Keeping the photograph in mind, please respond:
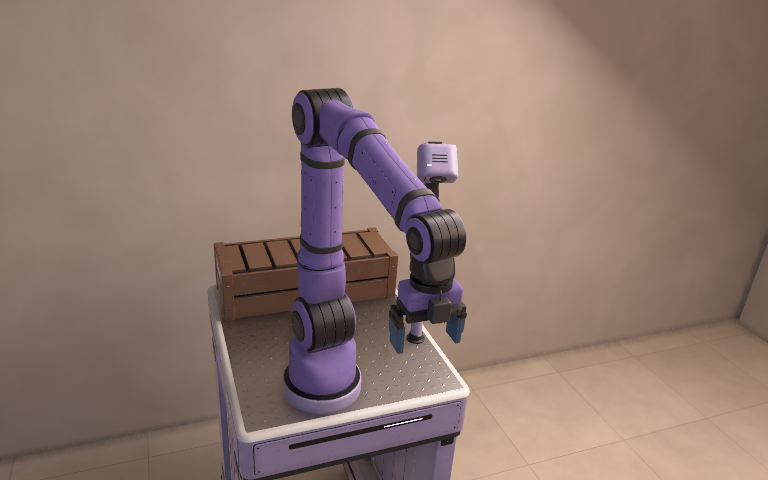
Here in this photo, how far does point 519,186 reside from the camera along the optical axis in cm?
272.1

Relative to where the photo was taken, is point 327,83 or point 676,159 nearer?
point 327,83

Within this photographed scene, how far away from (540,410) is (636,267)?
0.969m

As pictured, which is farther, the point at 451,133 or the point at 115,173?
the point at 451,133

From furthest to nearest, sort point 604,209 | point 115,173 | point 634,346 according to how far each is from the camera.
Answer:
point 634,346 → point 604,209 → point 115,173

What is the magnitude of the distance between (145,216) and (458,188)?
1.269 meters

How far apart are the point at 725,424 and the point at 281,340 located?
2.332m

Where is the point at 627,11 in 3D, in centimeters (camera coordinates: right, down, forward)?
(102.0, -95.8, 252.6)

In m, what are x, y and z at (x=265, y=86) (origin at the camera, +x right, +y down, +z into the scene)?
(-0.420, -0.545, 2.139)

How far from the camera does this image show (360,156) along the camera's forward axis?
1033 millimetres

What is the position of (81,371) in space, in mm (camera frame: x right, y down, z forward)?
(-1185, 515, 2362)

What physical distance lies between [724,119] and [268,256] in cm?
244.5

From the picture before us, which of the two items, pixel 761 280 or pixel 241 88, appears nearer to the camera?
pixel 241 88

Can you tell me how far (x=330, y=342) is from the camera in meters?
1.352

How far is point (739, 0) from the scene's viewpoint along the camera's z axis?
2705 millimetres

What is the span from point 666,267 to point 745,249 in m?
0.574

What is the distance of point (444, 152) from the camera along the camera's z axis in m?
1.393

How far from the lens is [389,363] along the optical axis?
158.1cm

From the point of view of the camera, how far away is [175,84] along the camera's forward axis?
80.00 inches

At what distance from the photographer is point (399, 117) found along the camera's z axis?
237.0 cm

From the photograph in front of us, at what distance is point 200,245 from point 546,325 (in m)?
1.834

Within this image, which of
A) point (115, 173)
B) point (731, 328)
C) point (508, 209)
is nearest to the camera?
point (115, 173)

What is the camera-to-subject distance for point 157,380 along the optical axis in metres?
2.498
